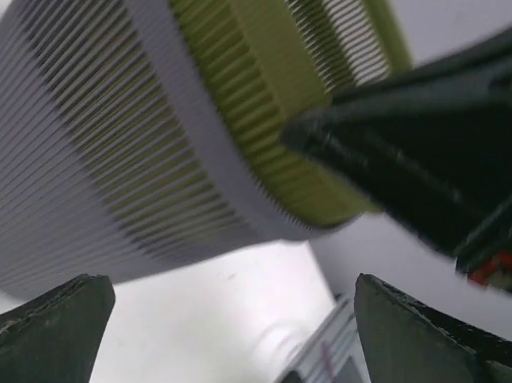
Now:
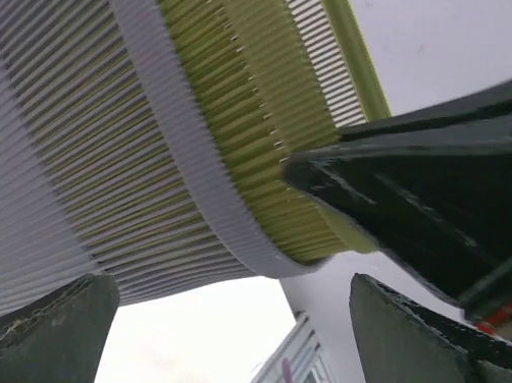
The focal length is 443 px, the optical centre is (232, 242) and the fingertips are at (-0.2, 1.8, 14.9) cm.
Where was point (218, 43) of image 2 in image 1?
[224, 28]
